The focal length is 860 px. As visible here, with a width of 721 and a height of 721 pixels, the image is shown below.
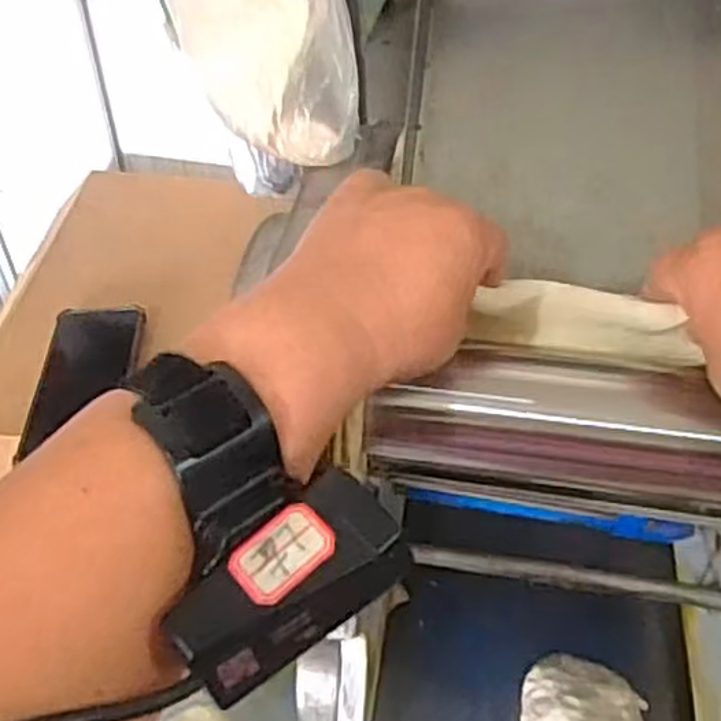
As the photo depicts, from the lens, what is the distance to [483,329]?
41.0cm

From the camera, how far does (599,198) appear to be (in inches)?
17.81

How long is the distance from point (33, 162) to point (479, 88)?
0.682m

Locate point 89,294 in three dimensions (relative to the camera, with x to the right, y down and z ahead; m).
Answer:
(-0.261, -0.066, 0.810)

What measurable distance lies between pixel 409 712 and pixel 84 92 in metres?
0.685

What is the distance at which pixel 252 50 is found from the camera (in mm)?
427

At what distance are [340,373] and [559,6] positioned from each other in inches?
12.16

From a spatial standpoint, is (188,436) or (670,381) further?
(670,381)

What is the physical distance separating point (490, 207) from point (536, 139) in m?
0.050

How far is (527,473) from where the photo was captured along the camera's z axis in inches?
16.83

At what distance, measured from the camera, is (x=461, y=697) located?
628mm

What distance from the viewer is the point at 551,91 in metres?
0.472

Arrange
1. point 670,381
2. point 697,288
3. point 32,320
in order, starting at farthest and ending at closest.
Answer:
point 32,320 > point 670,381 > point 697,288

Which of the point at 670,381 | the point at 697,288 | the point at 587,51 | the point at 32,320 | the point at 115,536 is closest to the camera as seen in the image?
the point at 115,536

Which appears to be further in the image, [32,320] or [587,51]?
[32,320]

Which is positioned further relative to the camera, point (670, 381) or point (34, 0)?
point (34, 0)

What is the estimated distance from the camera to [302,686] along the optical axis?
56.9cm

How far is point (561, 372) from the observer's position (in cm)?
40.9

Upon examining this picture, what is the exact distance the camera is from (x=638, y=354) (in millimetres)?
397

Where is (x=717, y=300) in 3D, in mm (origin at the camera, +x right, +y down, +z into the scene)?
(123, -23, 310)

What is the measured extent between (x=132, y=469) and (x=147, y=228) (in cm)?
62.8

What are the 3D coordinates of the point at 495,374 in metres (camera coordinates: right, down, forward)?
(0.062, 0.004, 0.413)

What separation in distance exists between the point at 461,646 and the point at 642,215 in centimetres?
34.3
